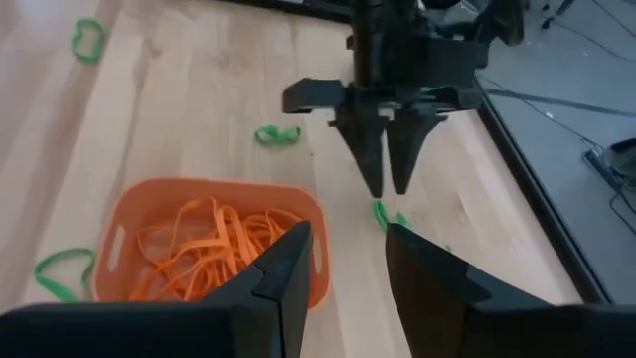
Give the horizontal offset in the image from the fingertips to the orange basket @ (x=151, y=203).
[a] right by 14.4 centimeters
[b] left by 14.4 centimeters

[b] left by 14.4 centimeters

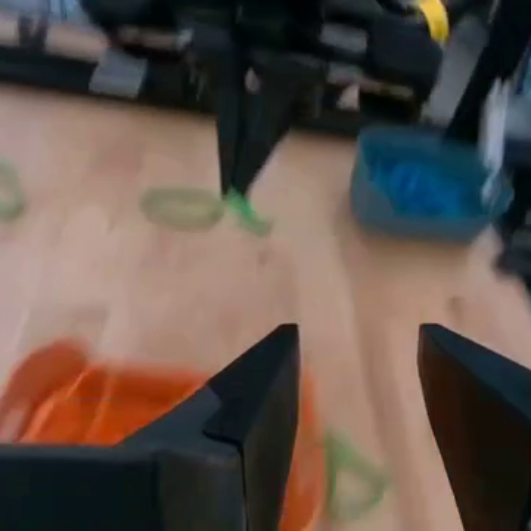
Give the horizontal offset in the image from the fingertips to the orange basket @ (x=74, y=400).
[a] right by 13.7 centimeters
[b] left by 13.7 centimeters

[b] left by 13.7 centimeters

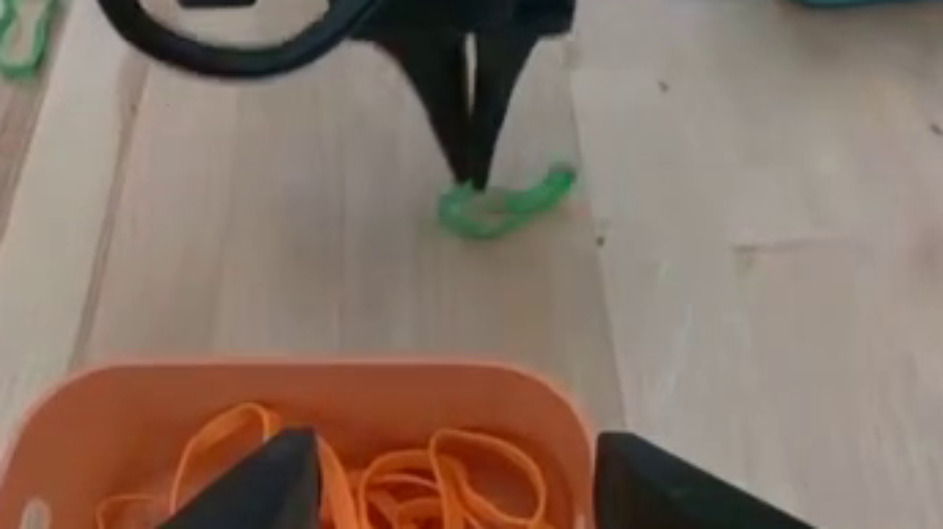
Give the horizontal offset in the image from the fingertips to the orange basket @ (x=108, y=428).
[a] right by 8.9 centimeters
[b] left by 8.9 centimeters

[b] left by 8.9 centimeters

